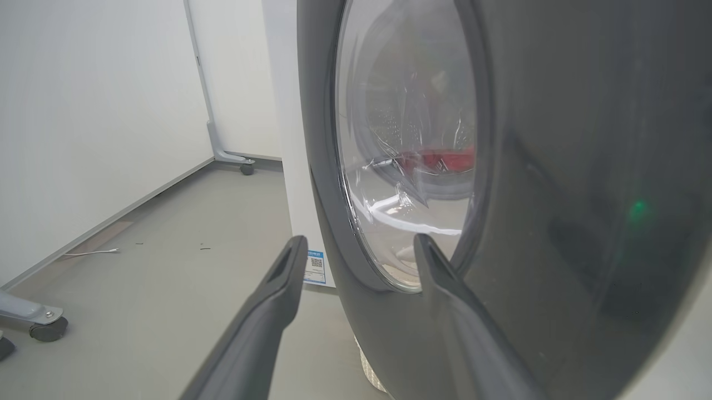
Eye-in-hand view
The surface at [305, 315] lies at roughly 58.4 cm from the camera.
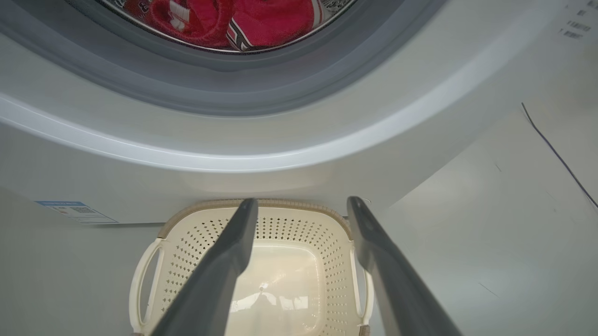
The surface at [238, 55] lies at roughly 18.9 cm from the camera.
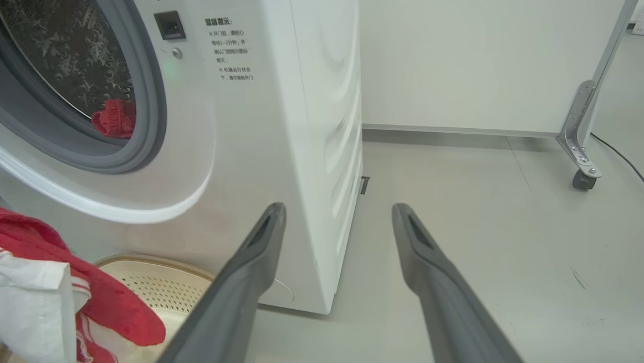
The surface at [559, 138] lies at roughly 79.8 cm from the camera.
